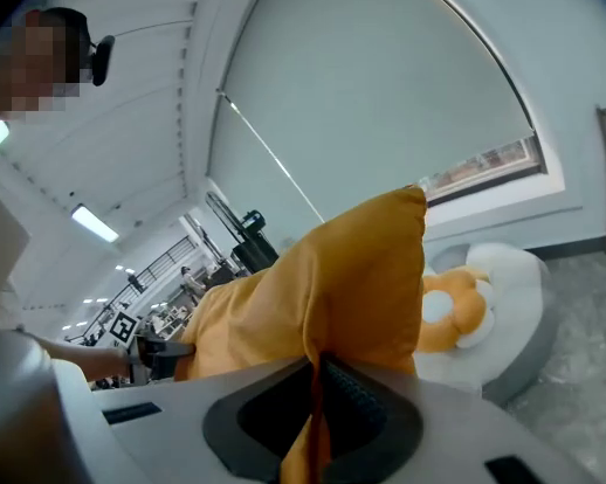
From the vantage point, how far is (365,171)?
1.21m

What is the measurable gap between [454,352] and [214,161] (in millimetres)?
3370

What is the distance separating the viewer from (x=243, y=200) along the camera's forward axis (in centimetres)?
271.3

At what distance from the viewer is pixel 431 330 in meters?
0.40

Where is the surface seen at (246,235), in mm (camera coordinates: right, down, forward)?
(-433, -54, 1336)

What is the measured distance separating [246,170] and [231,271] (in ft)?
8.21

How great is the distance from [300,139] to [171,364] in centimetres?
162.5

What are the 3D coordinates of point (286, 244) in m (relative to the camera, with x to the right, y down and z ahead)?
(-0.254, 0.042, 2.638)

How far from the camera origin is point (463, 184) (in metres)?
0.86

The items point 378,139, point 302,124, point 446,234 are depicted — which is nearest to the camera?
point 446,234

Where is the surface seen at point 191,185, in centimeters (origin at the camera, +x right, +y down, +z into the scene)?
(-228.2, -120.0, 332.4)

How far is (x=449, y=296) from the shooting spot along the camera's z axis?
428mm

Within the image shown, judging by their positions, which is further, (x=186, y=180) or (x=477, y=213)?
(x=186, y=180)

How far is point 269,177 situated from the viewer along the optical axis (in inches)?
77.97

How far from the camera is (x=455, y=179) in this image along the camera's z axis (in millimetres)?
890

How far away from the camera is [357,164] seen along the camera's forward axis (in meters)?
1.22

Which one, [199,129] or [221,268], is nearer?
[199,129]

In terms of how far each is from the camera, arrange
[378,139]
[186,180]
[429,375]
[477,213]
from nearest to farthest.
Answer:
1. [429,375]
2. [477,213]
3. [378,139]
4. [186,180]

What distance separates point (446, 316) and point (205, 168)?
364.0 cm

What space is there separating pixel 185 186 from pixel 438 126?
4205 millimetres

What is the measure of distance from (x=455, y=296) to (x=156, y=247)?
7.21 meters

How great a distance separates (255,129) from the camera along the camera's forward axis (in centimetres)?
167.3

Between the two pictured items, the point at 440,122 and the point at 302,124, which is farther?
the point at 302,124
